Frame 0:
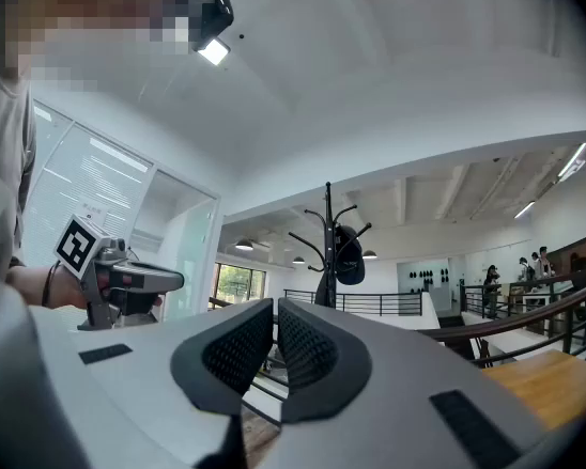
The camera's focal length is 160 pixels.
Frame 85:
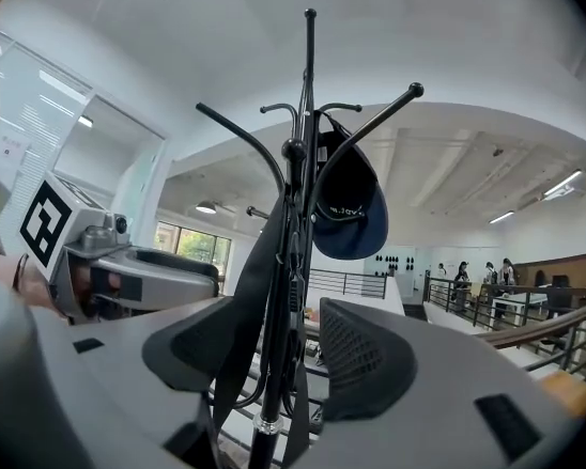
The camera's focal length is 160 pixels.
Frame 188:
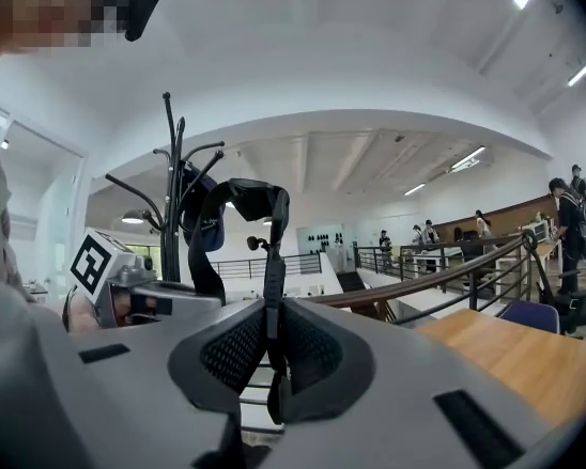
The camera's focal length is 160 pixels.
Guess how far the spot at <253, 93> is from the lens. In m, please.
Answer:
0.91 meters
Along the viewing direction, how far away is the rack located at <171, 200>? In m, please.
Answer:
0.36 meters
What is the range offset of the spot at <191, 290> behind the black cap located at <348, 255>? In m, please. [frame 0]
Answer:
0.95 meters
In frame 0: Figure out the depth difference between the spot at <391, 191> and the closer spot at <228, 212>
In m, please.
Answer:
1.33 meters
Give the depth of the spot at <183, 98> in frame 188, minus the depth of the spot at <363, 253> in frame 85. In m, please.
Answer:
0.71 meters
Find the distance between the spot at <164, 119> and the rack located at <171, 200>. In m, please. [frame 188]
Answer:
1.31 meters
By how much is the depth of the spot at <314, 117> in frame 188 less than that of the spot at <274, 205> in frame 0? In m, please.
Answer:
0.80 meters
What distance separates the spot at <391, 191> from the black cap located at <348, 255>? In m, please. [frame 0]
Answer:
3.55 meters
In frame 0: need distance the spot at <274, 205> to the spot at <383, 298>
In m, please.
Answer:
5.16 meters
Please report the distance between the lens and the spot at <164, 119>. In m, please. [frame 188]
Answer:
0.93 meters
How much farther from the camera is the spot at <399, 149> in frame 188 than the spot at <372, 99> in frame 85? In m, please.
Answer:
2.38 meters
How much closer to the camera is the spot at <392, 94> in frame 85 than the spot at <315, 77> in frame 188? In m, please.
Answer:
0.28 meters
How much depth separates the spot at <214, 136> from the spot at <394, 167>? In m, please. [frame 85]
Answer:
1.90 meters
